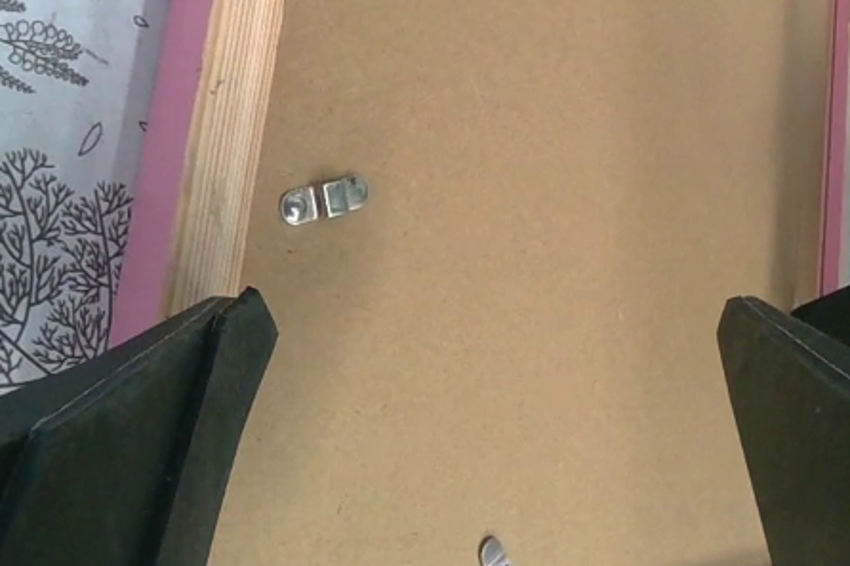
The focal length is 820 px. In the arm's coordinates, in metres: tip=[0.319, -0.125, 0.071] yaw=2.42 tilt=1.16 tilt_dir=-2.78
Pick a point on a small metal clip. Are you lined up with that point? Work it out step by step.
Small metal clip: pixel (496, 565)
Spot straight below the gripper: (315, 296)
Offset right in the image ≈ 0.062 m
Offset up in the image ≈ -0.076 m
Image right, in the arm's axes = (cos(yaw), sin(yaw)) = (cos(2.42), sin(2.42)) = (-0.751, 0.661)
Image up, in the arm's axes = (-sin(yaw), cos(yaw)) = (-0.661, -0.751)
Move = offset right × image right + offset up × image up = 0.062 × (-0.751, 0.661) + (-0.076) × (-0.661, -0.751) = (0.004, 0.098) m
Target = tip + move = (0.319, -0.125) + (0.004, 0.098) = (0.323, -0.027) m
Distance to move = √(0.004² + 0.098²) = 0.098 m
Lined up (within 0.02 m)? 0.098 ≥ 0.02, so no
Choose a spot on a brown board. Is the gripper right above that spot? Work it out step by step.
Brown board: pixel (551, 61)
Spot straight below the gripper: (315, 296)
Offset right in the image ≈ 0.082 m
Offset up in the image ≈ 0.068 m
Image right, in the arm's axes = (cos(yaw), sin(yaw)) = (cos(2.42), sin(2.42)) = (-0.751, 0.661)
Image up, in the arm's axes = (-sin(yaw), cos(yaw)) = (-0.661, -0.751)
Move = offset right × image right + offset up × image up = 0.082 × (-0.751, 0.661) + 0.068 × (-0.661, -0.751) = (-0.107, 0.003) m
Target = tip + move = (0.319, -0.125) + (-0.107, 0.003) = (0.212, -0.122) m
Distance to move = √((-0.107)² + 0.003²) = 0.107 m
Lined up (within 0.02 m)? 0.107 ≥ 0.02, so no
